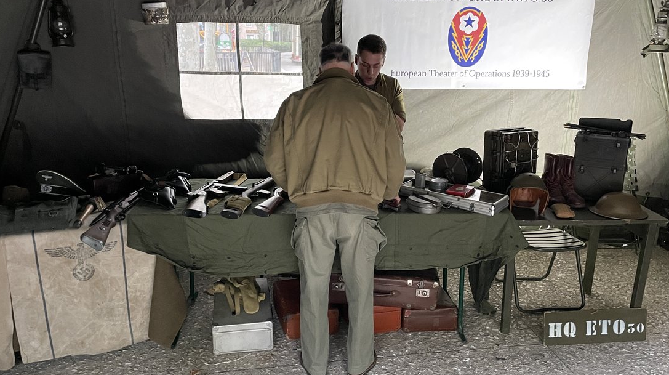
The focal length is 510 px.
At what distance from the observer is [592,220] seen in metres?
2.63

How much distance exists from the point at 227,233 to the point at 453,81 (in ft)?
7.46

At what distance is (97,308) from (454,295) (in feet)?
7.07

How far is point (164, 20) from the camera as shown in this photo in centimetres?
351

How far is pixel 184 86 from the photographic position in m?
3.68

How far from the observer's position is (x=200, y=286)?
3.52 meters

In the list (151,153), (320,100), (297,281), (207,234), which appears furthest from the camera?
(151,153)

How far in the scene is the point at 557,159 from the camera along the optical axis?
113 inches

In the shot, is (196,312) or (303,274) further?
(196,312)

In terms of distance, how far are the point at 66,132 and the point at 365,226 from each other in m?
2.59

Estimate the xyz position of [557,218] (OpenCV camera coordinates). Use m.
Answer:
(1.15, 0.16, 2.64)

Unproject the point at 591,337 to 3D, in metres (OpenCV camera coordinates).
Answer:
(1.37, 0.80, 2.73)

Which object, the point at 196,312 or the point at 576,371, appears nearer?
the point at 576,371

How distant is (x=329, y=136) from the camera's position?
2083 millimetres

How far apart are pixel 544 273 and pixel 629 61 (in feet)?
6.07

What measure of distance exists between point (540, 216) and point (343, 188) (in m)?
1.19

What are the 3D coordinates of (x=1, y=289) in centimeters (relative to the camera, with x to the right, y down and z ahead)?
(-158, 48, 238)

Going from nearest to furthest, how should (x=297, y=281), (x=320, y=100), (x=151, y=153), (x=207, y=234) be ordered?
1. (x=320, y=100)
2. (x=207, y=234)
3. (x=297, y=281)
4. (x=151, y=153)

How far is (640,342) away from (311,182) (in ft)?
6.84

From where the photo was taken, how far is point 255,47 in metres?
3.66

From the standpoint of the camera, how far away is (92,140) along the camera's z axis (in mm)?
3686

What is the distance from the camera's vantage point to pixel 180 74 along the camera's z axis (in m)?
3.65

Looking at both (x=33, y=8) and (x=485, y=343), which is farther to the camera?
(x=33, y=8)
